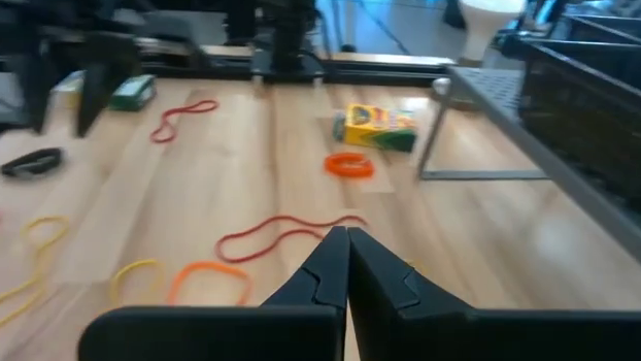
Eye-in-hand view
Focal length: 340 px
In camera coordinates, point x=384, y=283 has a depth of 2.7 inches.
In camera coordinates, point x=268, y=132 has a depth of 18.4 inches.
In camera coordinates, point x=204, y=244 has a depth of 12.0 inches.
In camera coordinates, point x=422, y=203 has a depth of 14.9 inches.
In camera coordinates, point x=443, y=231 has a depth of 13.6 inches.
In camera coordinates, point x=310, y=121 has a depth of 19.8 inches.
